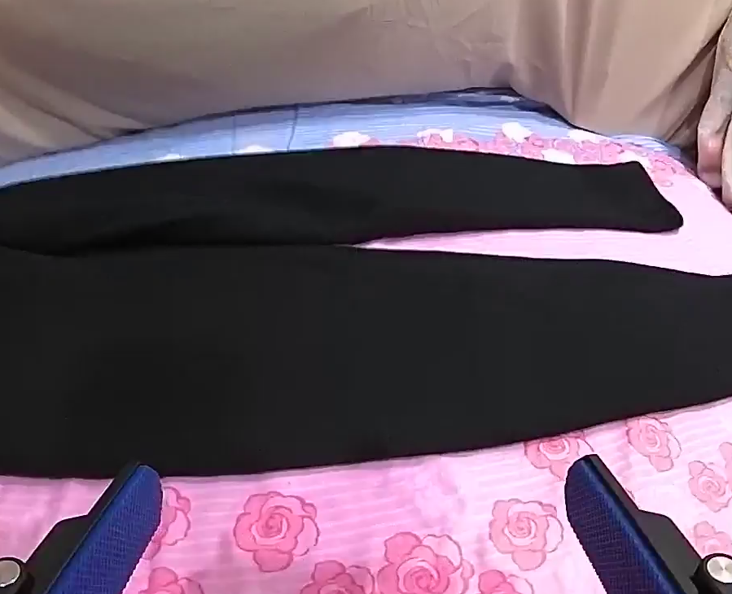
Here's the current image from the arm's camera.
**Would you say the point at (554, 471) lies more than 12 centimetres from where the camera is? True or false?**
True.

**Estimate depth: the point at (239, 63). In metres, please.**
0.44 metres.

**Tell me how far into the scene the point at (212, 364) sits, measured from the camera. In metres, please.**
0.22 metres.

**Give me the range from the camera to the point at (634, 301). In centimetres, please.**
29 centimetres.

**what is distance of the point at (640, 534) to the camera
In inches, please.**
3 inches.

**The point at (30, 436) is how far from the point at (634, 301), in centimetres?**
34 centimetres.

